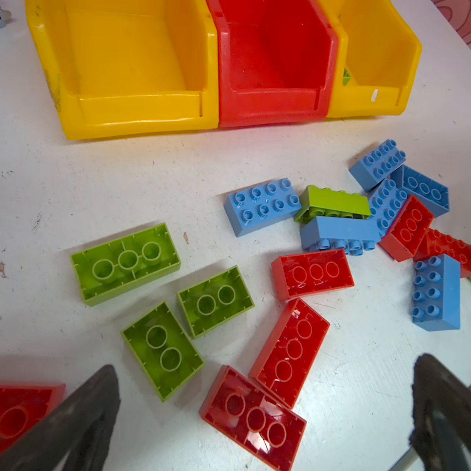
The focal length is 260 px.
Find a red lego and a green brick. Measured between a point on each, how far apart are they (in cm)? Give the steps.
Red lego: pixel (240, 409), depth ≈ 17.0 cm
Green brick: pixel (119, 265), depth ≈ 17.8 cm
Gap in the image plane ≈ 11.8 cm
Depth gap = 17.8 − 17.0 = 0.8 cm
Straight-line distance = √(gap in the image plane² + depth gap²) = √(11.8² + 0.8²) = 11.8 cm
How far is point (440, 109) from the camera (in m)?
0.412
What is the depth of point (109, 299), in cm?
18.8
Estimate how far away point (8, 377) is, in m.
0.158
